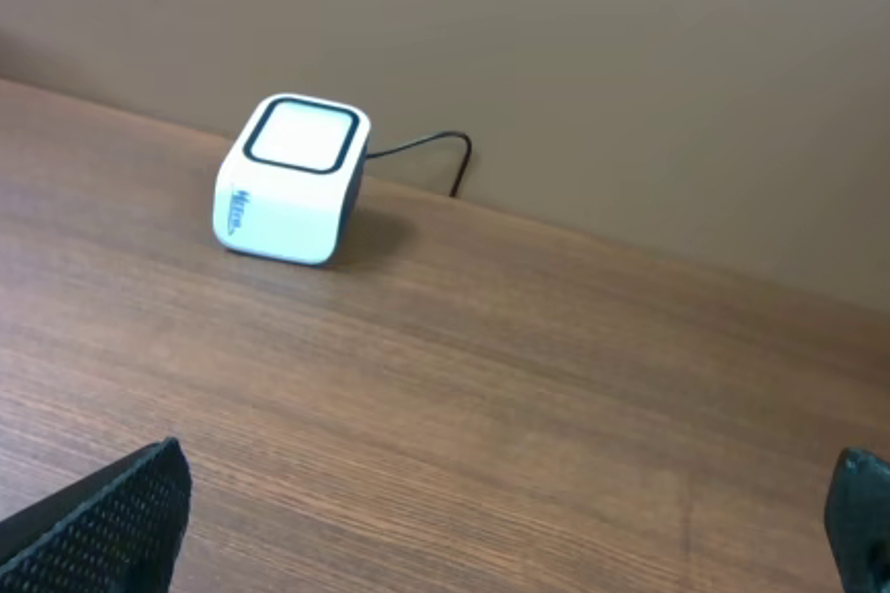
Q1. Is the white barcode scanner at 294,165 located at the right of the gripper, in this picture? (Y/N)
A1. N

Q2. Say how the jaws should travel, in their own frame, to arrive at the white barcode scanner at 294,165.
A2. 15.5 cm left, then 8.0 cm down, then 37.7 cm forward

